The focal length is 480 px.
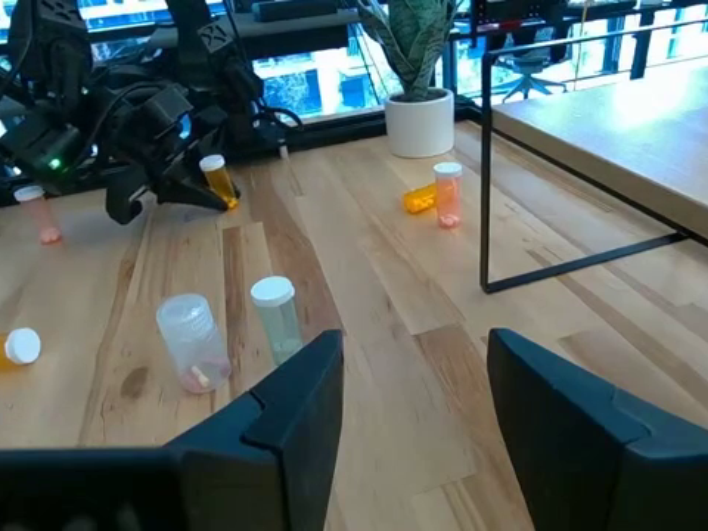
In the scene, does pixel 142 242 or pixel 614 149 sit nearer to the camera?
pixel 614 149

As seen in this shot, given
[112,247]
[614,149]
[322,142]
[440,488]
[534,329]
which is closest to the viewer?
[614,149]

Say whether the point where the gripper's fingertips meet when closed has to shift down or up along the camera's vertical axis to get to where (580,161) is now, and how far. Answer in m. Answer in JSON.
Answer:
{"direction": "up", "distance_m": 0.070}

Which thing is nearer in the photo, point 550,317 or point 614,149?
point 614,149

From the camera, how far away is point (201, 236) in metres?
0.532

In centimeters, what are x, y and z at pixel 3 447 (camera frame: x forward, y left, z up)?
(30.7, 21.9, -11.4)

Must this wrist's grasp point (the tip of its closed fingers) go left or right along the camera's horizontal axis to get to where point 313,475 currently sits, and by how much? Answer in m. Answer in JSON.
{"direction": "left", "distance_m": 0.023}

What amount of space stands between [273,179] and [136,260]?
218mm

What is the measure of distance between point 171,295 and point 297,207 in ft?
0.618

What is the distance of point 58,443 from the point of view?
0.306 m

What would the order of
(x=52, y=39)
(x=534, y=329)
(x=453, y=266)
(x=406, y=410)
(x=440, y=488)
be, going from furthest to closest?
(x=52, y=39) > (x=453, y=266) > (x=534, y=329) > (x=406, y=410) > (x=440, y=488)

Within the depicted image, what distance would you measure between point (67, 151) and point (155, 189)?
8.9 cm

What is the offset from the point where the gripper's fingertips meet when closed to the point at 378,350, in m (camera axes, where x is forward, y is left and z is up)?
(0.234, -0.002, -0.042)

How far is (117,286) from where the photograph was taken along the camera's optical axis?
46.1 centimetres

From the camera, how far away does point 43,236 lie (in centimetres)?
56.0

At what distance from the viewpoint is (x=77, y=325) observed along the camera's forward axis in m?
0.414

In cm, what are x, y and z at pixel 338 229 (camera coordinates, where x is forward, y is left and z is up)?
(50.7, 1.6, 3.8)

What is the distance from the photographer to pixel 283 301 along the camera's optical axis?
0.312m

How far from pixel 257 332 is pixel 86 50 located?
0.344 metres

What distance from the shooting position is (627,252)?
1.329ft

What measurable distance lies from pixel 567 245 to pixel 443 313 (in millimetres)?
149

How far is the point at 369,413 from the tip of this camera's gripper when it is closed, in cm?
20.2

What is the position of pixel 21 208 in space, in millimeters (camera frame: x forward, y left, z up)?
(672, 454, 78)

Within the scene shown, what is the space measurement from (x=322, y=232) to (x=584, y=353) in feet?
0.932

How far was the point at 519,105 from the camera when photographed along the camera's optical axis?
0.984ft

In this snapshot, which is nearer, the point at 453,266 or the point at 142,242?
the point at 453,266

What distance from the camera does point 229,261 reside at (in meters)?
0.477
